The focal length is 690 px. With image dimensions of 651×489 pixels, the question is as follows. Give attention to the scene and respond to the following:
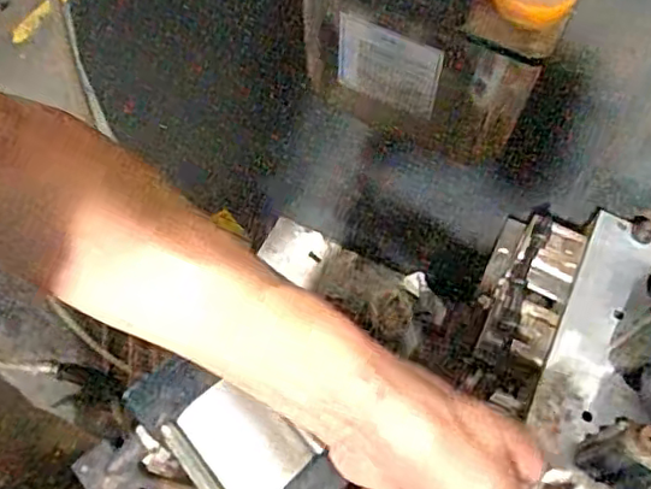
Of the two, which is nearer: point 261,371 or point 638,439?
point 261,371

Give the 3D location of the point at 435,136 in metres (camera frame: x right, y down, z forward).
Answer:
(0.099, -0.098, 0.612)

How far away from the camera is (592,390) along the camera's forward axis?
467 mm

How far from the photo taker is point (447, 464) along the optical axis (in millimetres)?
305

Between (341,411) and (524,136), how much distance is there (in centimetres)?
32.4

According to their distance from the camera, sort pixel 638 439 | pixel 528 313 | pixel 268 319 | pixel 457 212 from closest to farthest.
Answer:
pixel 268 319, pixel 638 439, pixel 528 313, pixel 457 212

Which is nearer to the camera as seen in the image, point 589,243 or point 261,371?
point 261,371

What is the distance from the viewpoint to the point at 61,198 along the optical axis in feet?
1.129

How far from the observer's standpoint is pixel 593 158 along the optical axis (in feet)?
1.738

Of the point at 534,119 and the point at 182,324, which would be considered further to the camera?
the point at 534,119

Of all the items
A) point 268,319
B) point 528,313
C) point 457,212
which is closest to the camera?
point 268,319

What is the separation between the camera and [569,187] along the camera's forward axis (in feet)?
1.866

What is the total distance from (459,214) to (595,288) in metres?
0.186

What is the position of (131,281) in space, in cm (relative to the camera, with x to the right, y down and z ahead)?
(-9.5, 1.7, 34.7)

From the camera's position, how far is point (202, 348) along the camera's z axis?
0.345m

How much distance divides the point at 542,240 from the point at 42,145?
34.5cm

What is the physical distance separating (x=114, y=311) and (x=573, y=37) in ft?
1.073

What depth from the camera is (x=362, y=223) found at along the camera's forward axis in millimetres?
777

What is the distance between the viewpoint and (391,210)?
2.401 ft

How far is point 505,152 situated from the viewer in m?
0.575

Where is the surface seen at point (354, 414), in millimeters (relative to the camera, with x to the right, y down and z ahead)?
(13, 75, 314)

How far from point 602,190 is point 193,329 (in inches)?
14.49

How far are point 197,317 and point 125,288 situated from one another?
0.040 metres
